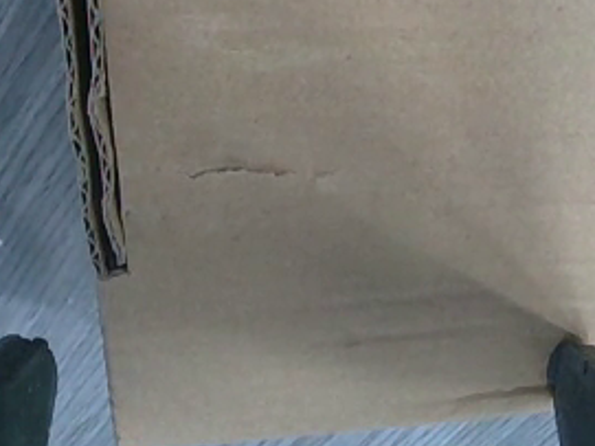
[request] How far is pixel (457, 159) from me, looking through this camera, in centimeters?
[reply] 11.8
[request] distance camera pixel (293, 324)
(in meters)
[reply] 0.131
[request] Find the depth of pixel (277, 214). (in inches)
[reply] 4.7
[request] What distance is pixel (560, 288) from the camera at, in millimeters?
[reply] 135
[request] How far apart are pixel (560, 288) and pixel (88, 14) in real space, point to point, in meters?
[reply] 0.082
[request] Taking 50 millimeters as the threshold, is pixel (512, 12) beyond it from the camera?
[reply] yes
